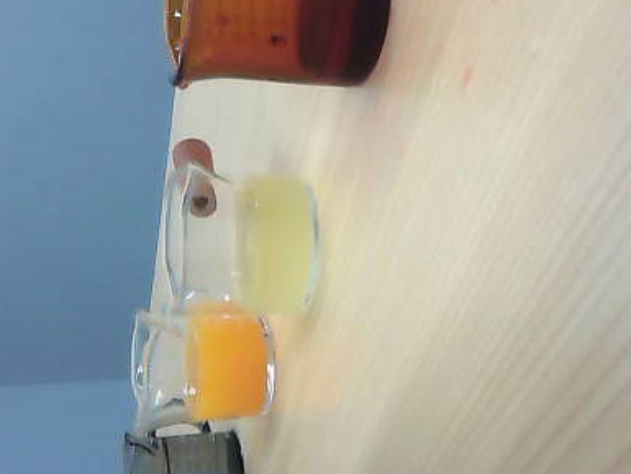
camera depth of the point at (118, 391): 2869mm.
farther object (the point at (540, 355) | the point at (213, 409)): The point at (213, 409).
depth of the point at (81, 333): 2625mm.
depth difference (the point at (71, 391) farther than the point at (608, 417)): 2689mm.
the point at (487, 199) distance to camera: 179mm.
